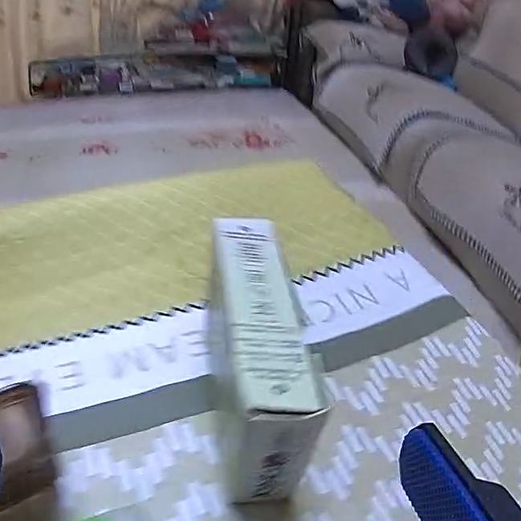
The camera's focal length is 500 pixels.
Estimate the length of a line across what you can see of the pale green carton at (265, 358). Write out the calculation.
Actual span ≈ 13.0 cm
Edges: (247, 218), (284, 501)
Span in the image = √((284 - 247)² + (501 - 218)²) = 285 px
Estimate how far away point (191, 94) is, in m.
2.179
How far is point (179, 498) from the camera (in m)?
0.202
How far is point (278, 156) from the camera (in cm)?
166.7
